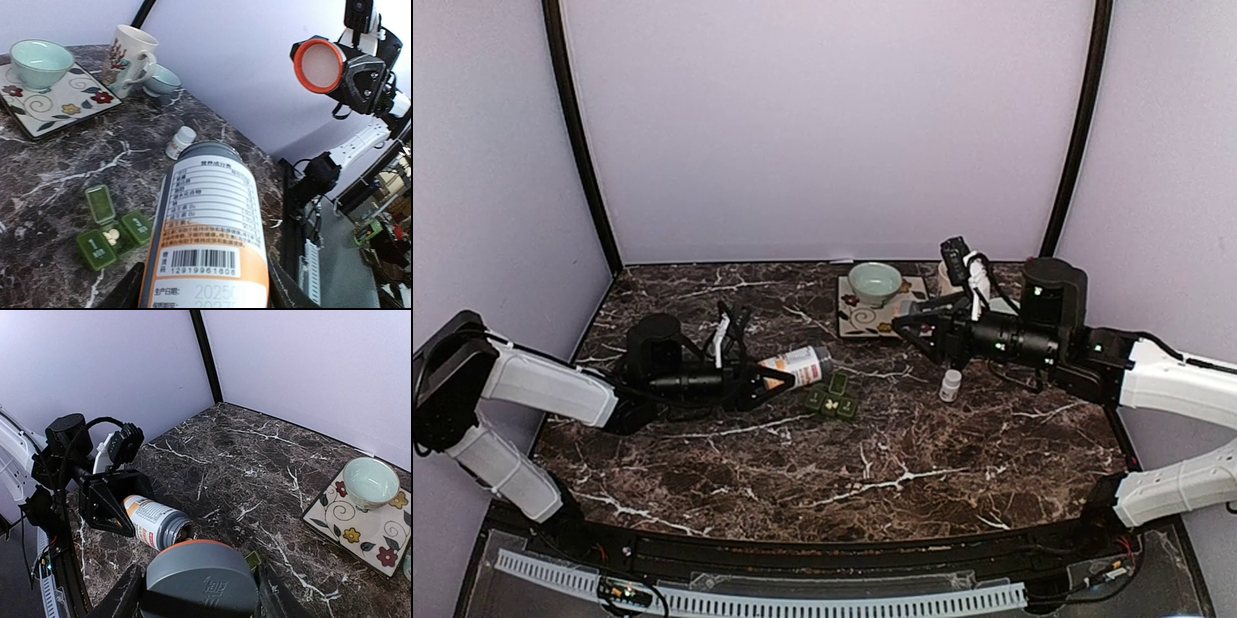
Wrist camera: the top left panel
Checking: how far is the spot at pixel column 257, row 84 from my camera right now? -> 67.7cm.
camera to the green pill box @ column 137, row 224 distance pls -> Roughly 23.3cm from the viewpoint.
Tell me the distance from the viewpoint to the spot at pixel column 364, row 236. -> 59.9cm from the camera.
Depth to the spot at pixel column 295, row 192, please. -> Depth: 53.6cm.
